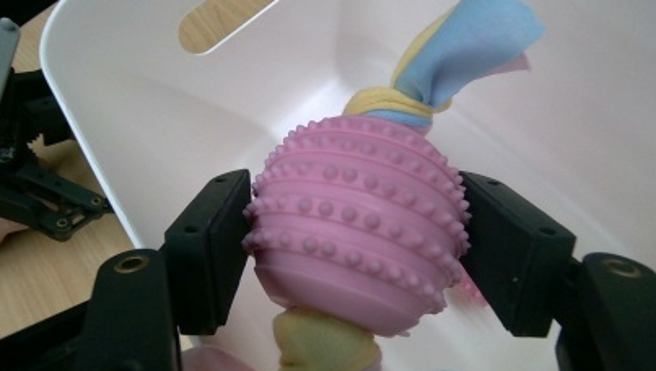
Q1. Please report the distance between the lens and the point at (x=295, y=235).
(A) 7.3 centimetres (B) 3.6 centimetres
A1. A

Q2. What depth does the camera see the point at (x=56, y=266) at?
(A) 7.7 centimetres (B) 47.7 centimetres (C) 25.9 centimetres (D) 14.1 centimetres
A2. C

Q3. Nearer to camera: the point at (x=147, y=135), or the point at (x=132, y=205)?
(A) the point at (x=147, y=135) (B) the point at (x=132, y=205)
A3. B

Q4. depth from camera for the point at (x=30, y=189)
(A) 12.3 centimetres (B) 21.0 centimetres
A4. B

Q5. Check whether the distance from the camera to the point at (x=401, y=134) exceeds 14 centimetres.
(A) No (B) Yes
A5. A

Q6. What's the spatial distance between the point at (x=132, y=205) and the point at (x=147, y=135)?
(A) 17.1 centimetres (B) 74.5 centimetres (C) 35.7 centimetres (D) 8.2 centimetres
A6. D

